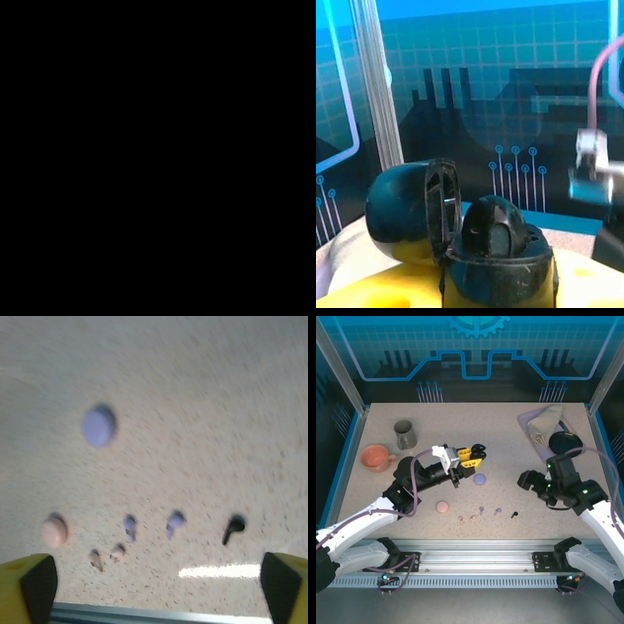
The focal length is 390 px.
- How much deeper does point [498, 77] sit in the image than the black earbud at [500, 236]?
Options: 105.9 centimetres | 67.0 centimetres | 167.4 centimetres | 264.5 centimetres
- 67.0 centimetres
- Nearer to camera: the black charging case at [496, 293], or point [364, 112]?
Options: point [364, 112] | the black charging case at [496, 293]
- the black charging case at [496, 293]
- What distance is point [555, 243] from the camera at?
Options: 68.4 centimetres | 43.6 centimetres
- 68.4 centimetres
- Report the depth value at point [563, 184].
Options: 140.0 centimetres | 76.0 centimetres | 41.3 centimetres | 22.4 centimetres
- 76.0 centimetres
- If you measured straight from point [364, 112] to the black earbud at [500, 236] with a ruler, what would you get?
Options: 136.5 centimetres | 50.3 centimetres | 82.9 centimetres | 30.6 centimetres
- 82.9 centimetres
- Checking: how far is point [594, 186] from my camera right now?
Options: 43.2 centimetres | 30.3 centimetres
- 30.3 centimetres
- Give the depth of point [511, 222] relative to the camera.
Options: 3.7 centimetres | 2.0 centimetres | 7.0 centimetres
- 7.0 centimetres
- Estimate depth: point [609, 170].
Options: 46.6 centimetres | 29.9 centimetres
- 29.9 centimetres
